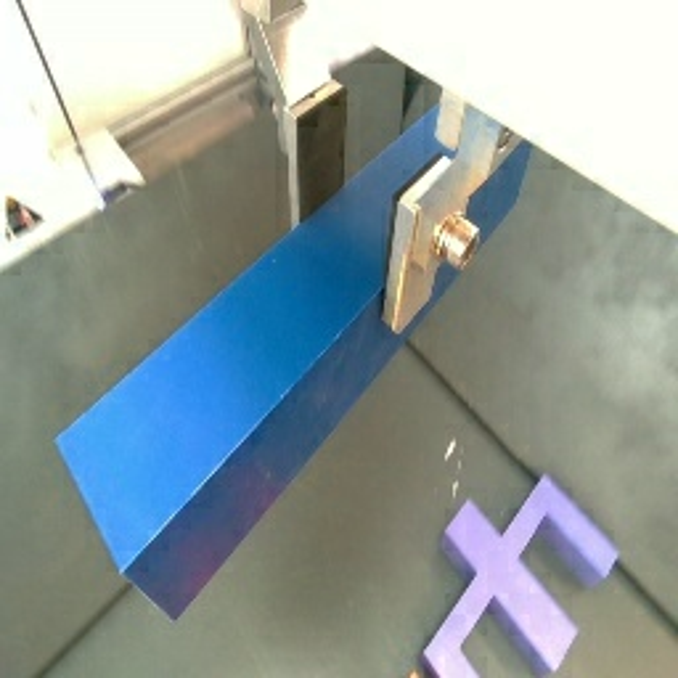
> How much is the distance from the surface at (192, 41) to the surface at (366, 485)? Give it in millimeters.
Looks like 673 millimeters.
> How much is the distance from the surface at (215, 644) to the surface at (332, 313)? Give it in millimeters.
Looks like 274 millimeters.
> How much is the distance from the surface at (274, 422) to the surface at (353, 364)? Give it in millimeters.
Looks like 41 millimeters.
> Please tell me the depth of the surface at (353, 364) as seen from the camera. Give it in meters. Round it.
The surface at (353, 364) sits about 0.16 meters away.
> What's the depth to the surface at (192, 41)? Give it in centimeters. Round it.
Maybe 73 centimeters.
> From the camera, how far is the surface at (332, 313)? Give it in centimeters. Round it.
It's 15 centimeters away.
